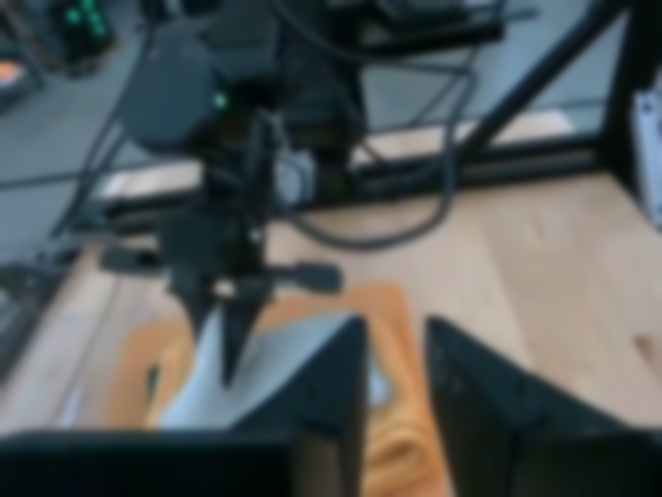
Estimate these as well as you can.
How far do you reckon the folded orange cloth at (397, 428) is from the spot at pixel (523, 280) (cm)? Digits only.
22.4
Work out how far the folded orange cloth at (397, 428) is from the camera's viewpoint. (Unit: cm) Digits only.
32.0
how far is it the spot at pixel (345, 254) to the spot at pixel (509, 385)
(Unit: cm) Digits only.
46.2
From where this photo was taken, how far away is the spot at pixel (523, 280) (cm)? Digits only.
45.4
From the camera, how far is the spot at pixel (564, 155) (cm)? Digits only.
57.9
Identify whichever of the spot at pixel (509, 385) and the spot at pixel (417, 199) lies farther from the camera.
spot at pixel (417, 199)
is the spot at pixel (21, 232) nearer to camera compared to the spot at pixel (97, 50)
Yes
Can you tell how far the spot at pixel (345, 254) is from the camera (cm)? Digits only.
53.1
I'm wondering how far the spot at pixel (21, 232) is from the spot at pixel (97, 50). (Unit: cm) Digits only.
248.7
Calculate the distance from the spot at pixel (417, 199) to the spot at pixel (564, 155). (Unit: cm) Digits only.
20.7
